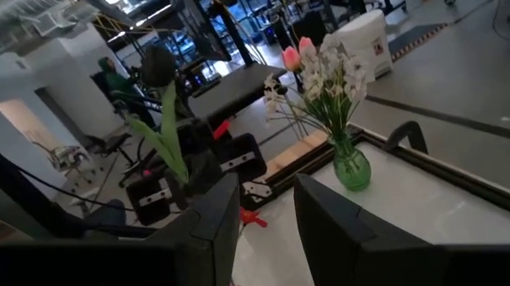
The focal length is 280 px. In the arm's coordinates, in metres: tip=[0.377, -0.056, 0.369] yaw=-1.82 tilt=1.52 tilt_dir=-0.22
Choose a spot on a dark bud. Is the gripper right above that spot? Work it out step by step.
Dark bud: pixel (158, 65)
Where the gripper would land: below the image
Offset right in the image ≈ -0.088 m
Offset up in the image ≈ 0.222 m
Image right, in the arm's axes = (cos(yaw), sin(yaw)) = (cos(-1.82), sin(-1.82)) = (-0.247, -0.969)
Image up, in the arm's axes = (-sin(yaw), cos(yaw)) = (0.969, -0.247)
Move = offset right × image right + offset up × image up = -0.088 × (-0.247, -0.969) + 0.222 × (0.969, -0.247) = (0.237, 0.030) m
New position = tip + move = (0.377, -0.056) + (0.237, 0.030) = (0.614, -0.026) m
Length of the move = √(0.237² + 0.030²) = 0.239 m
Lined up (within 0.02 m)? 0.239 ≥ 0.02, so no
